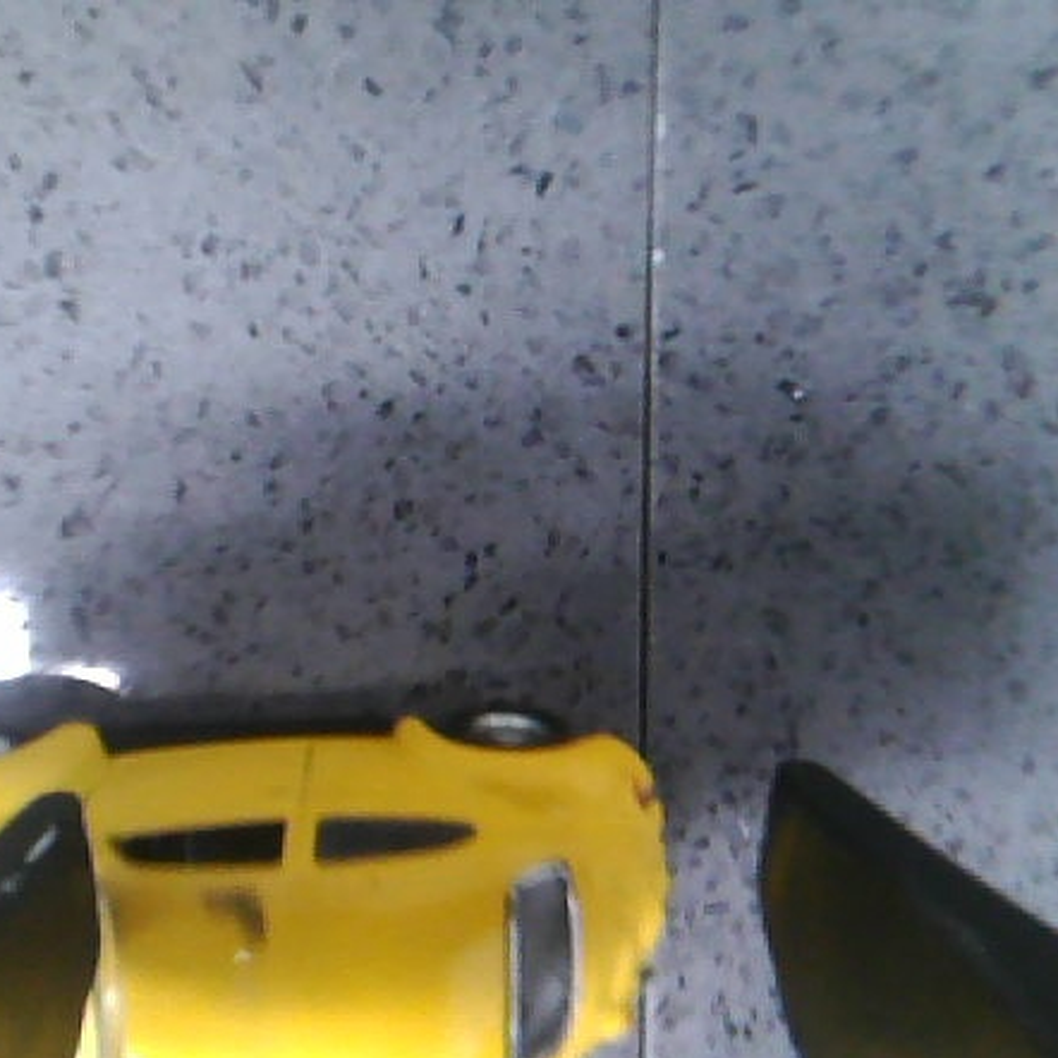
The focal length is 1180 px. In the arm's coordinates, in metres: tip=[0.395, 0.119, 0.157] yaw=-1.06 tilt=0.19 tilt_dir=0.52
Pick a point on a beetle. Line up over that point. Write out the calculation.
Beetle: at (357, 946)
Where the gripper would land: (447, 817)
Offset right in the image ~ -0.009 m
Offset up in the image ~ -0.009 m
Image right, in the arm's axes = (cos(yaw), sin(yaw)) = (cos(-1.06), sin(-1.06)) = (0.489, -0.872)
Image up, in the arm's axes = (-sin(yaw), cos(yaw)) = (0.872, 0.489)
Move = offset right * image right + offset up * image up = -0.009 * (0.489, -0.872) + (-0.009) * (0.872, 0.489) = (-0.012, 0.003) m
Goal = tip + move = (0.395, 0.119) + (-0.012, 0.003) = (0.383, 0.122) m
Distance to move = sqrt((-0.012)**2 + 0.003**2) = 0.012 m
Lined up before the move (within 0.02 m)? 0.012 < 0.02, so yes
